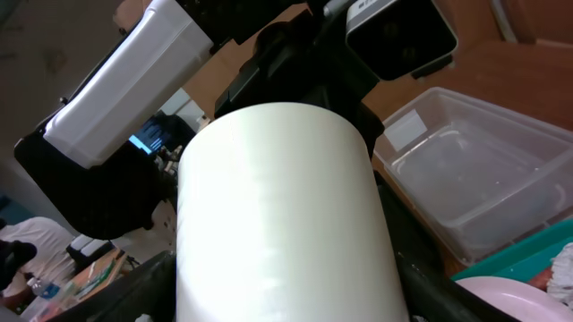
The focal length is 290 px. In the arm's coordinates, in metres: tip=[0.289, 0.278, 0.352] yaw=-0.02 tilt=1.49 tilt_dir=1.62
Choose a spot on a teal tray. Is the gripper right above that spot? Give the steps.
Teal tray: pixel (520, 262)
Where the gripper would land: (283, 266)
Offset right in the image ~ 0.114 m
Offset up in the image ~ 0.189 m
Image right, in the arm's axes = (cos(yaw), sin(yaw)) = (cos(-0.02), sin(-0.02)) = (1.000, -0.020)
Image up, in the arm's axes = (-sin(yaw), cos(yaw)) = (0.020, 1.000)
Move = offset right * image right + offset up * image up = 0.114 * (1.000, -0.020) + 0.189 * (0.020, 1.000) = (0.118, 0.187) m
New position = tip + move = (0.289, 0.278) + (0.118, 0.187) = (0.407, 0.465) m
Length of the move = sqrt(0.118**2 + 0.187**2) = 0.221 m
Lined up (within 0.02 m)? 0.221 >= 0.02, so no
